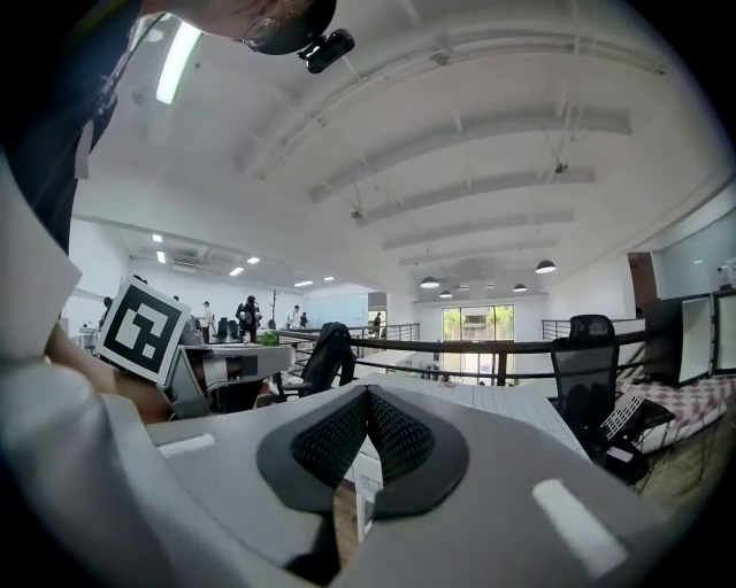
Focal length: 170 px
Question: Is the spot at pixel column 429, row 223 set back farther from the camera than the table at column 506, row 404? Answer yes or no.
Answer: Yes.

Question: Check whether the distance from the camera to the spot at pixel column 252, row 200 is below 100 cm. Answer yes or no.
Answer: No.

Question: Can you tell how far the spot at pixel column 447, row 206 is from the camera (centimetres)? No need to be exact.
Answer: Depth: 324 cm.

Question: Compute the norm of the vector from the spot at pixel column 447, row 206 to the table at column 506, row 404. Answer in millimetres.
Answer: About 3727 mm.

